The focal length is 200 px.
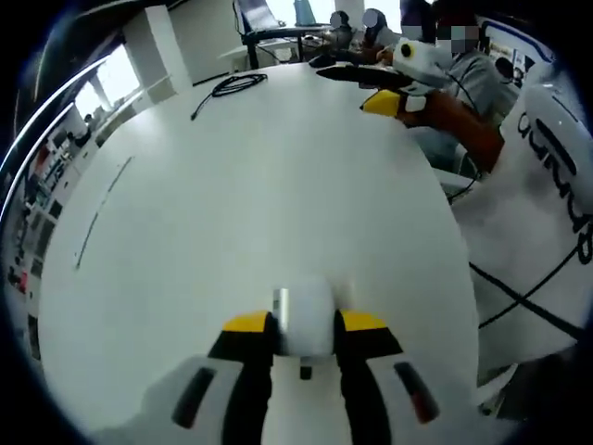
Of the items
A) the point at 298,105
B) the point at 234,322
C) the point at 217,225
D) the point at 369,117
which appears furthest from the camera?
the point at 298,105

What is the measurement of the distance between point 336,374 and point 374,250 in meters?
0.101

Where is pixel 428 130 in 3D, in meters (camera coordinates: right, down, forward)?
(0.485, -0.347, 0.562)

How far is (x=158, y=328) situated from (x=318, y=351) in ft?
0.505

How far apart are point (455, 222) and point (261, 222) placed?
19.5cm

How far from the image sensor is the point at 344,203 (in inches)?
7.02

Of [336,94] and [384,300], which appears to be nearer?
[384,300]

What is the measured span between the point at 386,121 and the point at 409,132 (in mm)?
39

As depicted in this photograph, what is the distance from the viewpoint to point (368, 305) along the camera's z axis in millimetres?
128

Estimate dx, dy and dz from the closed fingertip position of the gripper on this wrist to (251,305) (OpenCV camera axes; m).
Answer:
(-0.035, 0.014, 0.013)

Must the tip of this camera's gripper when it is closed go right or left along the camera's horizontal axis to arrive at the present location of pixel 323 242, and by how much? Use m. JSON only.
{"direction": "right", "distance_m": 0.022}

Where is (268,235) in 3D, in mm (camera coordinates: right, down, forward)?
(-28, 12, 169)

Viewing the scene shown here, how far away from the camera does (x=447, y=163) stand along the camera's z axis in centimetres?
55.0

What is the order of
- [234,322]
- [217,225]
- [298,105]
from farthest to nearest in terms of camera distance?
[298,105], [217,225], [234,322]

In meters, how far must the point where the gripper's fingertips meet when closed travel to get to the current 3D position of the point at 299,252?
0.042

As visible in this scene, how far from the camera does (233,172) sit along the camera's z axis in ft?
0.717

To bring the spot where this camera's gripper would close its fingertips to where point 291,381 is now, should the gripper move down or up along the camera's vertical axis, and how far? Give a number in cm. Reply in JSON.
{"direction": "down", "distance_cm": 6.3}

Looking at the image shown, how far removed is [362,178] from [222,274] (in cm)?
16.4

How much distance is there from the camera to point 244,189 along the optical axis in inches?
7.94

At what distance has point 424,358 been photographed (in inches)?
3.81

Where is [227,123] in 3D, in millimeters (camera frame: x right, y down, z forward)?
(-129, -172, 295)

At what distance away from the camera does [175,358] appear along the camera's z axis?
112 mm

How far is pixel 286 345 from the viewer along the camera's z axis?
0.280 ft

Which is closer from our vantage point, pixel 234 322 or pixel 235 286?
pixel 234 322

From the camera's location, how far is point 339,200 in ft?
0.592

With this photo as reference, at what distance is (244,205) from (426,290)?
18.5 centimetres

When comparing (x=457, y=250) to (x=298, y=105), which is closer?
(x=457, y=250)
